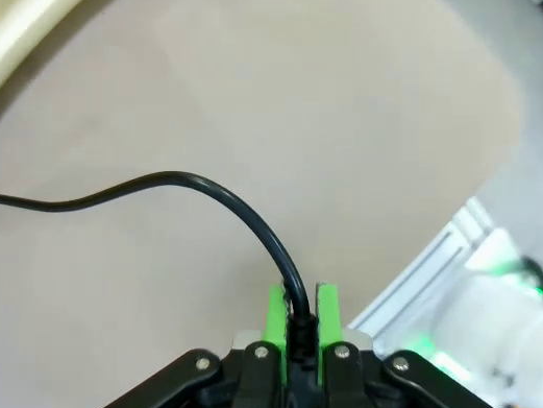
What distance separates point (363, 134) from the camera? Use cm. 33.7 centimetres
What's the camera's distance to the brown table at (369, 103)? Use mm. 338 millimetres
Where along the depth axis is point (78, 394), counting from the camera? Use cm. 31.9 centimetres
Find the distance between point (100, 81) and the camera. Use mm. 328 millimetres
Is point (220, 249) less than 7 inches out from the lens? no
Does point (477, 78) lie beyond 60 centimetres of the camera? no
